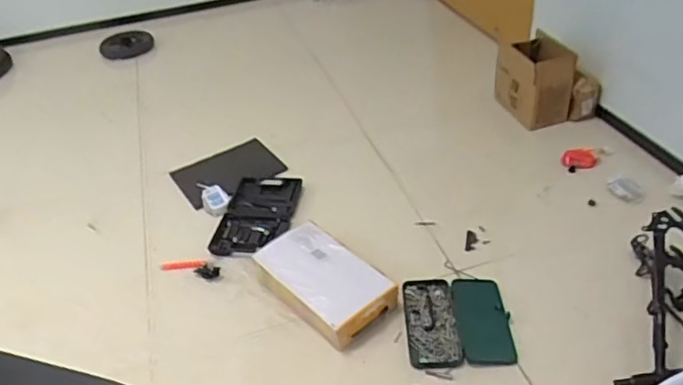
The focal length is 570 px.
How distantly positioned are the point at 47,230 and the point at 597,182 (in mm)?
1698

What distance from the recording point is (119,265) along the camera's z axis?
1608mm

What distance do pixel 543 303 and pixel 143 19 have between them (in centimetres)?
205.1

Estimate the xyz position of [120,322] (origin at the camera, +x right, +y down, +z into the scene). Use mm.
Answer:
(-569, 335, 1467)

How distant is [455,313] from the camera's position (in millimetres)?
1377

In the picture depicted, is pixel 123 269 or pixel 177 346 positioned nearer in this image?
pixel 177 346

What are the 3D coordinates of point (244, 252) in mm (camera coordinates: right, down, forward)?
(-271, 167, 1585)

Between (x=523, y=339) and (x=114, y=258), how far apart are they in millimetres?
1119

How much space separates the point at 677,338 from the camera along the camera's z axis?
4.115ft

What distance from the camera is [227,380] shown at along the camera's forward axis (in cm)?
130.2

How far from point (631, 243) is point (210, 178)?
4.177ft

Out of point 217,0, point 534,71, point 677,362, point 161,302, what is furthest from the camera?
point 217,0

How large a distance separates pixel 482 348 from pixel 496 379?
0.077 metres

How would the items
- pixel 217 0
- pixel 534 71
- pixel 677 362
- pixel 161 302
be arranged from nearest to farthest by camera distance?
pixel 677 362 → pixel 161 302 → pixel 534 71 → pixel 217 0

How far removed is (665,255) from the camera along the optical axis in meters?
1.359

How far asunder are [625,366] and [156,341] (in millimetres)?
1102

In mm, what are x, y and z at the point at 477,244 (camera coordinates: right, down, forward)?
(375, 144, 1570)

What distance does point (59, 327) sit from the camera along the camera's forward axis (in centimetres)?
147.3

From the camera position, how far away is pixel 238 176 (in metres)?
1.924

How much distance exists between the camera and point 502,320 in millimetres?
1354

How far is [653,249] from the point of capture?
1372 millimetres

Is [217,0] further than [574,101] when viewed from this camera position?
Yes

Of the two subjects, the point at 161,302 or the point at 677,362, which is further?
the point at 161,302
